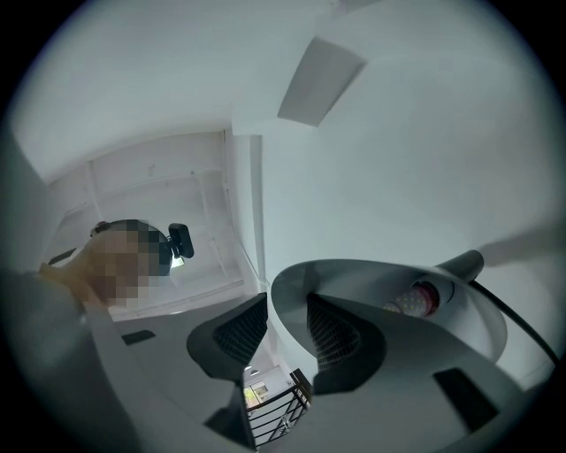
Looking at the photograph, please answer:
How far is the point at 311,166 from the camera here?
0.417 meters

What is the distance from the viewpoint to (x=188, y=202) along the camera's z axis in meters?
1.430

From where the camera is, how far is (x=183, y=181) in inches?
50.67

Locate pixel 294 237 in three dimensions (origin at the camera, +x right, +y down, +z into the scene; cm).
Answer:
(3.5, 4.1, 61.6)

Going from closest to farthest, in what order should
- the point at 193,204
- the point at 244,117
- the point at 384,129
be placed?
the point at 384,129 < the point at 244,117 < the point at 193,204

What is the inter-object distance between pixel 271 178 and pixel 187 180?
1.299 metres

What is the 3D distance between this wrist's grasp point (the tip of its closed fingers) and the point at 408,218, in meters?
0.282

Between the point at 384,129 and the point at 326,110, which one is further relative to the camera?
the point at 326,110

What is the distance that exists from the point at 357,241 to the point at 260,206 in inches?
27.51

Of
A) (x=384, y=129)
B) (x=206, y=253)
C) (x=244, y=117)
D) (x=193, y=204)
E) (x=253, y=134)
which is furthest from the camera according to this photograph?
(x=206, y=253)

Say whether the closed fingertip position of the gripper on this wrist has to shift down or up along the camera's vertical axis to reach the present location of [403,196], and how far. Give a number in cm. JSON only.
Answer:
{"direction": "up", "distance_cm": 11.7}

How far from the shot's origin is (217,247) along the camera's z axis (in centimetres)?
200.3

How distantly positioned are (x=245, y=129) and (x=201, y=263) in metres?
2.269

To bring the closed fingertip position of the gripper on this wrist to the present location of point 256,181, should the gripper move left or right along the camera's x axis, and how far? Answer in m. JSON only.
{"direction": "left", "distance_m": 0.190}

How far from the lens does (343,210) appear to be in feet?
1.164

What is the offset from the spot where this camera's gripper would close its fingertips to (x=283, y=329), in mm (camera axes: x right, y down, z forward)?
(-37, 1051, 1154)

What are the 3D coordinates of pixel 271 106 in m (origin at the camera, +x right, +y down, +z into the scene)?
(-0.039, -0.309, 0.268)

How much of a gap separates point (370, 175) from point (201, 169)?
65.20 inches

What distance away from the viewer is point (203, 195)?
1.510 metres

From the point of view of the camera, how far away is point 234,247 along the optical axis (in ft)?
7.251

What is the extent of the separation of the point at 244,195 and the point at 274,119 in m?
0.764

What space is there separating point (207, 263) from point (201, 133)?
196.4 centimetres

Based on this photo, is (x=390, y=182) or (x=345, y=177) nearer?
(x=390, y=182)

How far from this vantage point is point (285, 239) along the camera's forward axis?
70.5 centimetres

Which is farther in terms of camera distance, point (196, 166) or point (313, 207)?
point (196, 166)

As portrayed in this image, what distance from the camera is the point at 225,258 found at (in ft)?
7.355

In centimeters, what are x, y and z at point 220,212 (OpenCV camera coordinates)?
(-93.5, -22.3, 175.0)
